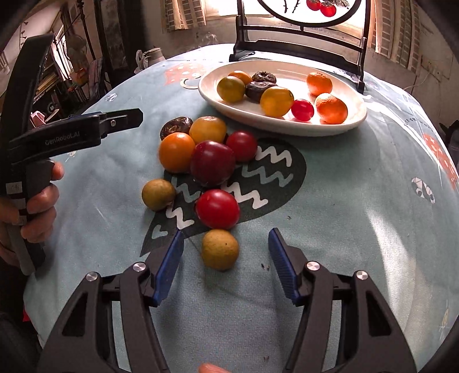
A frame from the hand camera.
The red cherry tomato near (217, 209): how wide, in cm? Just the number. 3.2
Can you tell how far the white plate is from the camera, in cm? Just the number. 28.1
